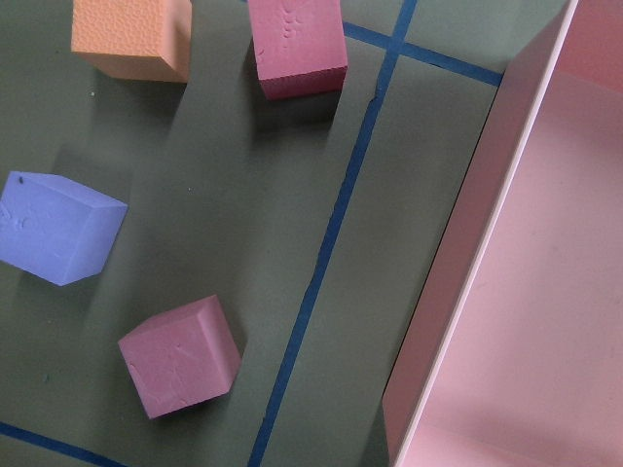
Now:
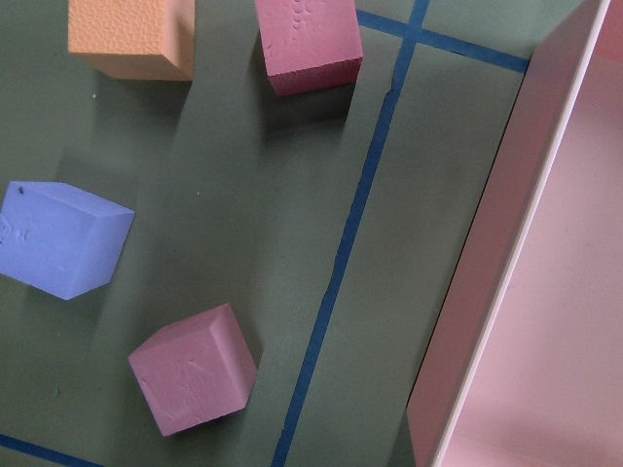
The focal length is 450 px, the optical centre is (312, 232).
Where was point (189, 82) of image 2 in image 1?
[184, 83]
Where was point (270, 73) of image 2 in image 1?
[261, 77]
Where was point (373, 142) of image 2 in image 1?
[356, 146]
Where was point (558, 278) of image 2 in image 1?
[525, 278]
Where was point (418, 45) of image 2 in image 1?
[400, 56]
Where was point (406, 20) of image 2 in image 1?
[390, 34]
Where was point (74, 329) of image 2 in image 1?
[65, 316]
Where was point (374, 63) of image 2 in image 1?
[359, 72]
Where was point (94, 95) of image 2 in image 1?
[93, 93]
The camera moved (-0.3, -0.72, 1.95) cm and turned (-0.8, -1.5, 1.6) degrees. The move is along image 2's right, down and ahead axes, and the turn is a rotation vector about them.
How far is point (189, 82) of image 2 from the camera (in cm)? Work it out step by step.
Match in image 1: (184, 83)
Lens distortion: small
Corrected for the turn = (184, 83) rotated by (0.8, 1.5, -1.6) degrees = (192, 81)
Shift in x = 192 - 189 = 3 px, too small to triangulate
Depth by eye ≈ 33.4 cm
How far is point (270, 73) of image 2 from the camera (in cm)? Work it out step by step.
Match in image 1: (261, 77)
Lens distortion: small
Corrected for the turn = (261, 77) rotated by (0.8, 1.5, -1.6) degrees = (268, 72)
Shift in x = 268 - 270 = -2 px, too small to triangulate
Depth by eye ≈ 27.7 cm
